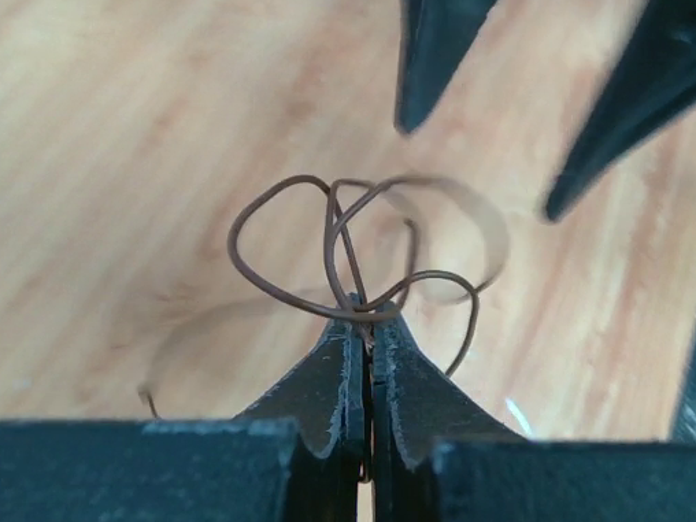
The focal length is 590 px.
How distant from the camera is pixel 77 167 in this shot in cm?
42.0

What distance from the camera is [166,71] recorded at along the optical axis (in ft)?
1.500

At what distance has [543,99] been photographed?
1.692 ft

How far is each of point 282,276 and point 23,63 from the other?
24.8 cm

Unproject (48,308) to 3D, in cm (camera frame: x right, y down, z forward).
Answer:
(-19.1, 3.0, 38.6)

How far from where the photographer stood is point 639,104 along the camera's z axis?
0.538 ft

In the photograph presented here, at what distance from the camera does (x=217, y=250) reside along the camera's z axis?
41.8 cm

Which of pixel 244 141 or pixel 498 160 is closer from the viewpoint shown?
pixel 244 141

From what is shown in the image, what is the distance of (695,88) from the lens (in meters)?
0.185

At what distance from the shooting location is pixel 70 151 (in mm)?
423

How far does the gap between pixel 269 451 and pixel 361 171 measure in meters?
0.432

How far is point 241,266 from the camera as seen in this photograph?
0.404 meters

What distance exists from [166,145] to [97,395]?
0.590 feet

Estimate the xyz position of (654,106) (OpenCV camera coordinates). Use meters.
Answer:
(0.094, -0.047, 0.175)

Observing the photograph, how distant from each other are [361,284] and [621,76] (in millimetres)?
281

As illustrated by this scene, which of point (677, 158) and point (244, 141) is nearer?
point (244, 141)

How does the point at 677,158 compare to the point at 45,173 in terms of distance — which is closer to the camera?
the point at 45,173

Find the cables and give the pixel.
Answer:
[291,225]
